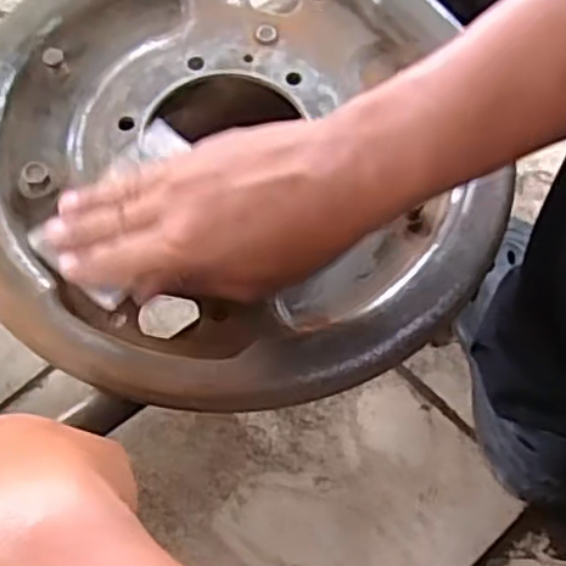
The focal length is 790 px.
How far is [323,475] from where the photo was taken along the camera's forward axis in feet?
2.326

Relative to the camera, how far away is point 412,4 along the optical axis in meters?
0.475

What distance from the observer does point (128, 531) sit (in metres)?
0.195

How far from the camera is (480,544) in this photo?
0.679m

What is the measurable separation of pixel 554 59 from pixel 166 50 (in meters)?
0.232

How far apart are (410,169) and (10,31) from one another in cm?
25.5

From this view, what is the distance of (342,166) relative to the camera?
0.339 meters

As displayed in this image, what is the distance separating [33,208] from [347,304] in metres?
0.172

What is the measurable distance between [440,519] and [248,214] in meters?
0.449

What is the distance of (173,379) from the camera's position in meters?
0.365

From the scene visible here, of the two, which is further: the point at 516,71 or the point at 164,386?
the point at 164,386

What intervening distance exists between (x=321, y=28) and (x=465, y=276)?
179 millimetres

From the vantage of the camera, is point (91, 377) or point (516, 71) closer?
point (516, 71)

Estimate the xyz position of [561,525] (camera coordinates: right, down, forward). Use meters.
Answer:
(0.239, 0.208, 0.677)

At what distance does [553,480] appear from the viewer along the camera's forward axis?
65.0cm

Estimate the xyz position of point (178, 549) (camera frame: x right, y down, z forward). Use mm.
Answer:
(-91, 232, 669)

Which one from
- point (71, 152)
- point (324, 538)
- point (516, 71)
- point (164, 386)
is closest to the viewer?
point (516, 71)

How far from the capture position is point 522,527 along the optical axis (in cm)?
68.7

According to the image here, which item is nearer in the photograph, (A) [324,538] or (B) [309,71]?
(B) [309,71]

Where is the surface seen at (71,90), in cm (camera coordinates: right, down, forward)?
(-12.1, -10.9, 45.3)

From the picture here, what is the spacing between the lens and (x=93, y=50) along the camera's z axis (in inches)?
18.25

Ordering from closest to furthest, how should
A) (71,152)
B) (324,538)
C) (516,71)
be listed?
(516,71)
(71,152)
(324,538)

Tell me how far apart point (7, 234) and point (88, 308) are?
0.056 m
